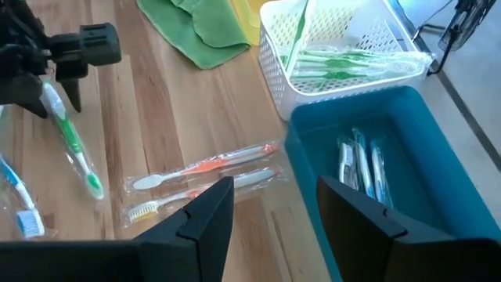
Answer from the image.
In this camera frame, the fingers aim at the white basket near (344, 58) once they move up.
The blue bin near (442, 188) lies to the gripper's right.
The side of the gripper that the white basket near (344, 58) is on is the right.
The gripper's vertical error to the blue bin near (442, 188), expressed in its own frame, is 11 cm down.
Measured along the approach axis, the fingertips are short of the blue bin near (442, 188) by 18 cm.
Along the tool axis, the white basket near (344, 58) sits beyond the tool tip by 26 cm.
